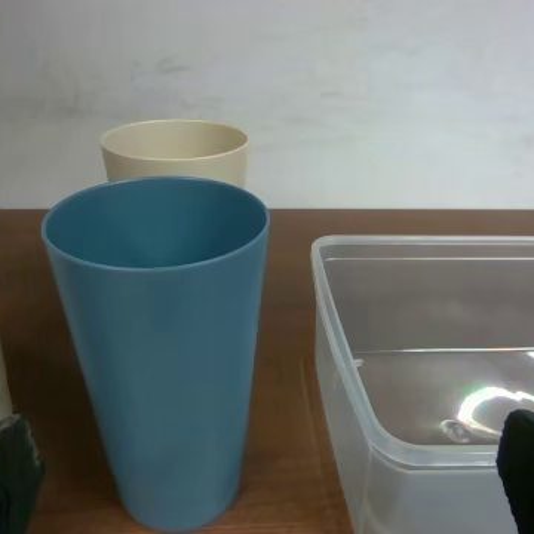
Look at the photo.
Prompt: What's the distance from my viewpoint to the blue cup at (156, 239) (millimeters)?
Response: 247 millimeters

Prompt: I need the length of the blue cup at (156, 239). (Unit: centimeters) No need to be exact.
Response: 18 centimeters

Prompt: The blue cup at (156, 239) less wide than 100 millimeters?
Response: Yes

